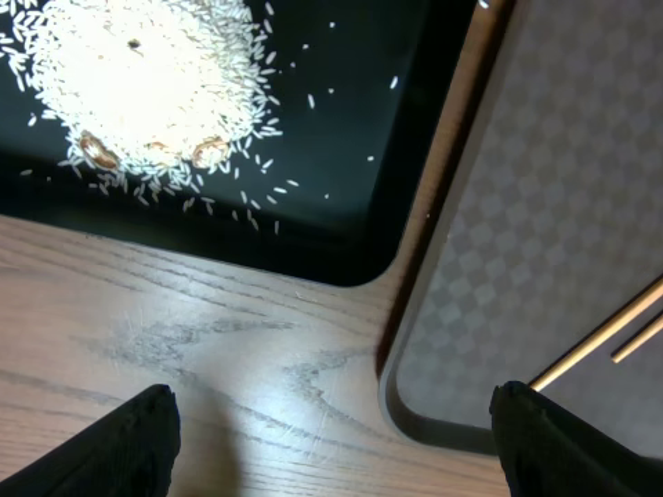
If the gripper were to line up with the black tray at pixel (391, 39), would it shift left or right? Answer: right
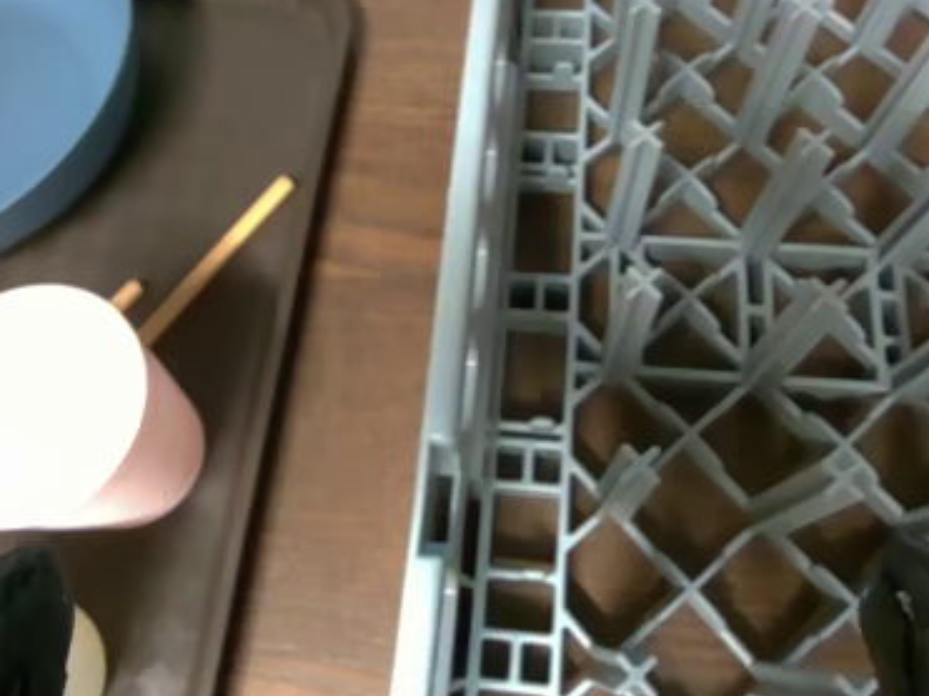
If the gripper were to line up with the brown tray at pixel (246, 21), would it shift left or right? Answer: left
